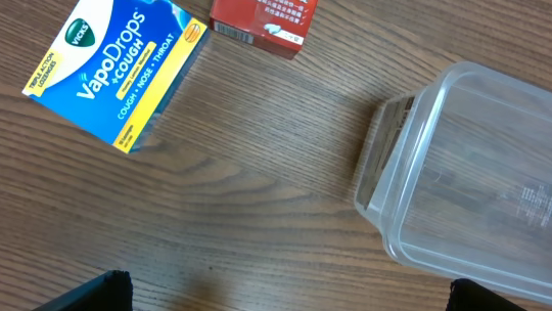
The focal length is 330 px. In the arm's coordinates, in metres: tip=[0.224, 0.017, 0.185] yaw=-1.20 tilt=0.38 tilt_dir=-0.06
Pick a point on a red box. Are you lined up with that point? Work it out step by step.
Red box: pixel (259, 14)
Spot straight below the gripper: (250, 186)
Error right in the picture: about 0.005 m
Error up in the picture: about 0.133 m
Picture right, in the arm's axes = (cos(yaw), sin(yaw)) = (cos(-1.20), sin(-1.20)) = (0.362, -0.932)
Picture up, in the arm's axes = (-sin(yaw), cos(yaw)) = (0.932, 0.362)
Move = error right * picture right + error up * picture up = 0.005 * (0.362, -0.932) + 0.133 * (0.932, 0.362) = (0.126, 0.043) m
Target = tip + move = (0.224, 0.017) + (0.126, 0.043) = (0.350, 0.060) m
Length of the move = sqrt(0.126^2 + 0.043^2) = 0.133 m
Lined up (within 0.02 m)? 0.133 >= 0.02, so no
